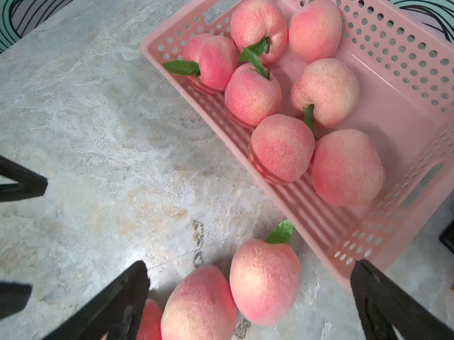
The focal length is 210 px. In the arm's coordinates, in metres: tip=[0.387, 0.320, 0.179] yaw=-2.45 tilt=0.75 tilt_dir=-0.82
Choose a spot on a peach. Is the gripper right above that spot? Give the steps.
Peach: at (348, 169)
Spot straight below the gripper: (252, 241)
Gap right in the picture ≈ 0.097 m
Gap up in the picture ≈ 0.066 m
Picture right, in the arm's axes = (cos(yaw), sin(yaw)) = (cos(-2.45), sin(-2.45)) = (-0.770, -0.638)
Picture up, in the arm's axes = (-sin(yaw), cos(yaw)) = (0.638, -0.770)
Move = gap right * picture right + gap up * picture up = 0.097 * (-0.770, -0.638) + 0.066 * (0.638, -0.770) = (-0.033, -0.113) m
Target = tip + move = (0.387, 0.320) + (-0.033, -0.113) = (0.354, 0.207) m
Length of the move = sqrt((-0.033)^2 + (-0.113)^2) = 0.118 m
Lined up (within 0.02 m)? 0.118 >= 0.02, so no
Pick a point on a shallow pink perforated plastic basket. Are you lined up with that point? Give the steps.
Shallow pink perforated plastic basket: at (435, 107)
Spot straight below the gripper: (252, 241)
Gap right in the picture ≈ 0.242 m
Gap up in the picture ≈ 0.156 m
Picture right, in the arm's axes = (cos(yaw), sin(yaw)) = (cos(-2.45), sin(-2.45)) = (-0.770, -0.638)
Picture up, in the arm's axes = (-sin(yaw), cos(yaw)) = (0.638, -0.770)
Move = gap right * picture right + gap up * picture up = 0.242 * (-0.770, -0.638) + 0.156 * (0.638, -0.770) = (-0.087, -0.275) m
Target = tip + move = (0.387, 0.320) + (-0.087, -0.275) = (0.300, 0.045) m
Length of the move = sqrt((-0.087)^2 + (-0.275)^2) = 0.288 m
Lined up (within 0.02 m)? 0.288 >= 0.02, so no
